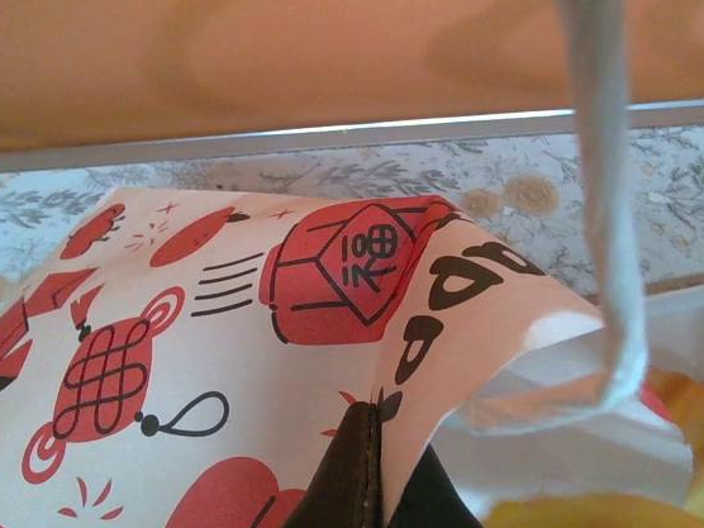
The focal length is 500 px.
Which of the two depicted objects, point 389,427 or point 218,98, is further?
point 218,98

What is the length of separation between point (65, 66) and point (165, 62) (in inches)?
2.98

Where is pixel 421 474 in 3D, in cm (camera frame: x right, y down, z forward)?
(0.9, 2.8, 6.5)

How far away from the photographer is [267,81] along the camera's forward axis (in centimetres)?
39.9

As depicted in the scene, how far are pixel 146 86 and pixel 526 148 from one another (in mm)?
309

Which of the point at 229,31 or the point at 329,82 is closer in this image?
the point at 229,31

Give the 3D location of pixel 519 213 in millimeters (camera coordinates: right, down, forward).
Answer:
(123, -37, 358)

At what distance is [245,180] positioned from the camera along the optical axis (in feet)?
1.279

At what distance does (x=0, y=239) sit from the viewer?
37.4 cm

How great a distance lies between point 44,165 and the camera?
1.363 ft

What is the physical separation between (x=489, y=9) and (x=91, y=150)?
1.117 ft

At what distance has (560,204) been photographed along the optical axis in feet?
1.179

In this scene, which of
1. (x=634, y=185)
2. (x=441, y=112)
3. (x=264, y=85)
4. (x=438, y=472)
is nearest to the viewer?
(x=438, y=472)

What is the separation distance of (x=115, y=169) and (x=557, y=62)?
14.59 inches

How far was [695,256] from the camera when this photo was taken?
330mm

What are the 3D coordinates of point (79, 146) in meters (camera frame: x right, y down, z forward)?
(-0.246, -0.106, 0.449)

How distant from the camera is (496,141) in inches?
15.54

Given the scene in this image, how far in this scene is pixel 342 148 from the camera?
401mm

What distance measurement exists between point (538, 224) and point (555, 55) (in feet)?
0.484

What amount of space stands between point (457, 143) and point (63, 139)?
34.5 centimetres

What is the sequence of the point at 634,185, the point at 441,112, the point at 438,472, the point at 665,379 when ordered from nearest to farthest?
the point at 438,472 < the point at 665,379 < the point at 634,185 < the point at 441,112

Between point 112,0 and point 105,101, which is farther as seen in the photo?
point 105,101

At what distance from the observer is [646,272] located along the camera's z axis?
0.326 metres
